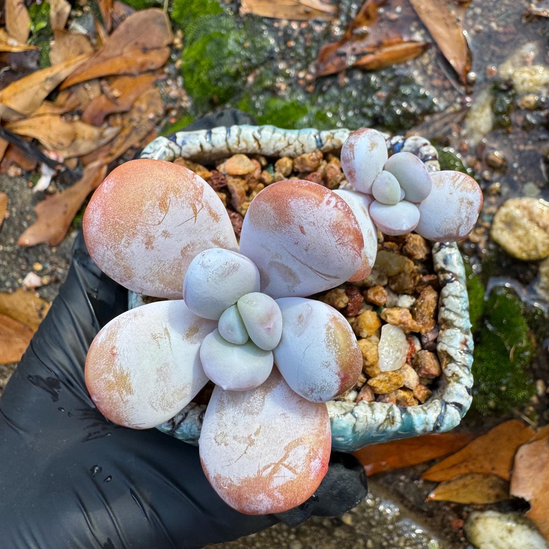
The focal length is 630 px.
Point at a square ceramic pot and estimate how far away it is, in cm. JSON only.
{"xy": [446, 268], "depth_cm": 18.2}
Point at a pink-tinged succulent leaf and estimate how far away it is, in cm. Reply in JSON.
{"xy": [154, 225], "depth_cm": 15.4}
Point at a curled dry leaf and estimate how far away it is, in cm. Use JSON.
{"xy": [410, 451], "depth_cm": 24.5}
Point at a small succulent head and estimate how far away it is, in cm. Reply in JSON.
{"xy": [410, 191], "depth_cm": 16.7}
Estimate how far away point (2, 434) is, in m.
0.21
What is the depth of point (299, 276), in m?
0.15
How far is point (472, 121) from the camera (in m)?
0.25
